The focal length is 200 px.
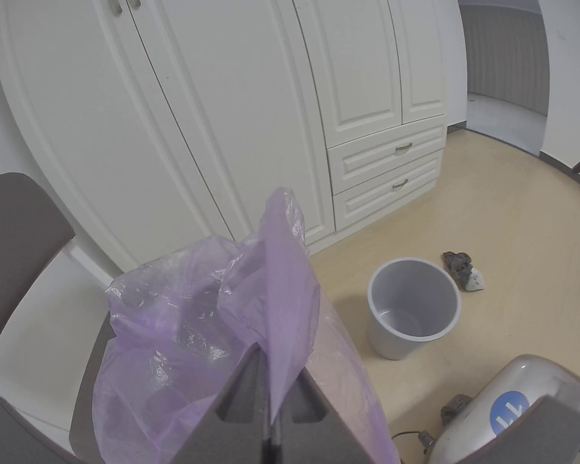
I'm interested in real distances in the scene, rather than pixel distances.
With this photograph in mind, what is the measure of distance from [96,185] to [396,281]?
87.7 centimetres

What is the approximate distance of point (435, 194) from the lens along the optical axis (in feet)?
3.455

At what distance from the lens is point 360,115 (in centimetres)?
63.3

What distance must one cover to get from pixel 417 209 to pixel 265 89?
94.2 centimetres

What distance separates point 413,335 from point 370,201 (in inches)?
22.49

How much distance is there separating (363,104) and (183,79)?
56.6 cm

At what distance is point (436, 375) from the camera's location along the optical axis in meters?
0.429

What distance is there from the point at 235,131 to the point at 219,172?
0.398 ft

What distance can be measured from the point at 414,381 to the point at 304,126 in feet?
2.690

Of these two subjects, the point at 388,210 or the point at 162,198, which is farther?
the point at 388,210

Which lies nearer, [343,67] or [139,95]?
[139,95]

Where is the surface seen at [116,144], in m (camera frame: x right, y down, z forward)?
(-0.424, -0.228, 0.368)

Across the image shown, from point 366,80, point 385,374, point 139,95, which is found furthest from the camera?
point 366,80

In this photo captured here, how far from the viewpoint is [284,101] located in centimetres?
51.1

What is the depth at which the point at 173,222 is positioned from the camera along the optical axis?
54.2 cm

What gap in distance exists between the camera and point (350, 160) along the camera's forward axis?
0.708 m

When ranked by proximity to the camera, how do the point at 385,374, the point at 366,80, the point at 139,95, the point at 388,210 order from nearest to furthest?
the point at 139,95 → the point at 385,374 → the point at 366,80 → the point at 388,210

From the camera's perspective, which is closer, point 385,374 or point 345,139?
point 385,374

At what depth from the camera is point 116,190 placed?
0.419m

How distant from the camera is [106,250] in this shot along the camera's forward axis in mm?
470

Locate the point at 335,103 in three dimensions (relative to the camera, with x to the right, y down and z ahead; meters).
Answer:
(0.151, -0.410, 0.576)

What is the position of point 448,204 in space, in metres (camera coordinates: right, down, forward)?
(0.886, -0.160, 0.963)

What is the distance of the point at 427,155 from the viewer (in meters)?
0.897
